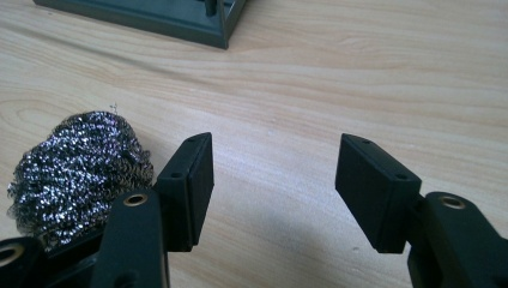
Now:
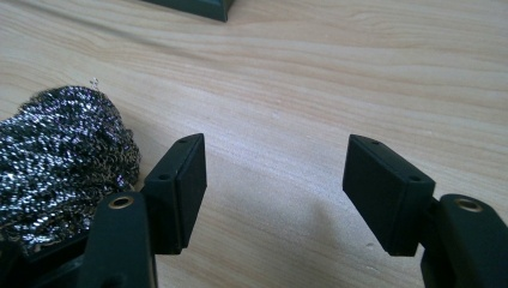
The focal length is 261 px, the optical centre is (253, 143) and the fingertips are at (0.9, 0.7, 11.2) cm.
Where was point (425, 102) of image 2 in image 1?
[408, 118]
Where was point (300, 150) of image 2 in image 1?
[292, 164]
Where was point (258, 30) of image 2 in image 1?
[255, 56]
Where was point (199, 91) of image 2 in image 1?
[202, 113]
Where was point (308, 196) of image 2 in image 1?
[299, 205]
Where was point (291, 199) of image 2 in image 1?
[284, 208]
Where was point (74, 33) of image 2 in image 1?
[93, 62]
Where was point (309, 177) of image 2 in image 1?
[301, 188]
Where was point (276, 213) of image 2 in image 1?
[270, 220]
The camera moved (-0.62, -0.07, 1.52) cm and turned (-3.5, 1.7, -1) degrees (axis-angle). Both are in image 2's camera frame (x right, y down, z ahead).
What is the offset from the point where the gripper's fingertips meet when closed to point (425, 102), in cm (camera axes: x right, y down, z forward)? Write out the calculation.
Same point in image 1: (408, 118)
Lens distortion: small
Corrected for the turn = (408, 118) rotated by (3.5, -1.7, 1) degrees = (399, 105)
Shift in x = 399 - 425 = -26 px
Pixels from centre = 399 - 253 = 146 px
Depth = (focal length × move right - pixels from centre × move ahead) / shift = (261 × (-0.62) - 146 × 1.52) / (-26) = (-161.82 - 221.92) / (-26) = -383.74 / (-26) = 14.8 cm
Right of the camera ≈ 9.9 cm
Down from the camera ≈ -2.4 cm
From the fingertips = (right, down, depth) - fingertips = (9.9, -2.4, 14.8) - (0.9, 0.7, 11.2) = (9.0, -3.1, 3.6) cm
Would closing now pinch that exact spot? no
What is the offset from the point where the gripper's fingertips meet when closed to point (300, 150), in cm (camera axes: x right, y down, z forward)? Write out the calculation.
Same point in image 1: (292, 164)
Lens distortion: small
Corrected for the turn = (292, 164) rotated by (3.5, -1.7, 1) degrees = (284, 149)
Shift in x = 284 - 300 = -16 px
Pixels from centre = 284 - 253 = 31 px
Depth = (focal length × move right - pixels from centre × move ahead) / shift = (261 × (-0.62) - 31 × 1.52) / (-16) = (-161.82 - 47.12) / (-16) = -208.94 / (-16) = 13.1 cm
Right of the camera = (x - centre x) × depth / focal length = (300 - 253) × 13.1 / 261 = 2.4 cm
Down from the camera = (y - centre y) × depth / focal length = (150 - 143) × 13.1 / 261 = 0.4 cm
From the fingertips = (right, down, depth) - fingertips = (2.4, 0.4, 13.1) - (0.9, 0.7, 11.2) = (1.5, -0.3, 1.9) cm
Would closing now pinch that exact spot? no
